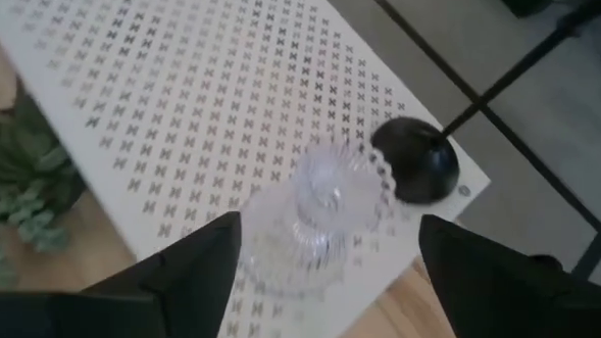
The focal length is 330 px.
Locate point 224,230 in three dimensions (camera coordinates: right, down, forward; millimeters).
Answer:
(-20, 17, 90)

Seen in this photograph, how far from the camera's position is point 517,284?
0.06 meters

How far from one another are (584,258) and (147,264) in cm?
181.5

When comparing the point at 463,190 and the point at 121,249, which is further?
the point at 121,249

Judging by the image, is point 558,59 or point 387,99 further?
point 558,59

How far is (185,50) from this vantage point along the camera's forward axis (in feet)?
0.77

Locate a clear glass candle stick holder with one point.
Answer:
(324, 214)

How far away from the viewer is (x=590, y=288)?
0.202 feet

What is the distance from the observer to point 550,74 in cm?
181.7

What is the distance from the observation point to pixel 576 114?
172.5cm

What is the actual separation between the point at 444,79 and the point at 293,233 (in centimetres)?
165.8

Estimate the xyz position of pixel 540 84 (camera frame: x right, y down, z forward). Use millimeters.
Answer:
(1283, -453, 1766)

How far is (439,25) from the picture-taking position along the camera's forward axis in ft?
5.92

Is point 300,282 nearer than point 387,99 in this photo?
Yes

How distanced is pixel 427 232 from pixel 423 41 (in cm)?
184.8

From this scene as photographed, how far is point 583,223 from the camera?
144.5cm

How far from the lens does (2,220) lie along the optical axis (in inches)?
9.70

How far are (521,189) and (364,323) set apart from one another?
56.34 inches
